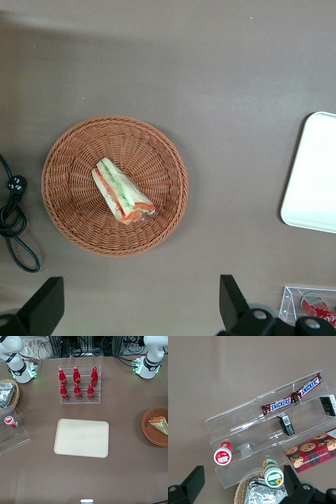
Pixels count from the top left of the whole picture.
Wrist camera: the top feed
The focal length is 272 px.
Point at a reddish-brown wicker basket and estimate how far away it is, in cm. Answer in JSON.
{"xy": [73, 147], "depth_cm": 55.1}
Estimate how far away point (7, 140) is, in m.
0.568
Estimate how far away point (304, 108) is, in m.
0.595
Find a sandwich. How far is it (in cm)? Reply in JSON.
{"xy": [123, 192], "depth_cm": 50.5}
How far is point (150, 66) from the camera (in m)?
0.562
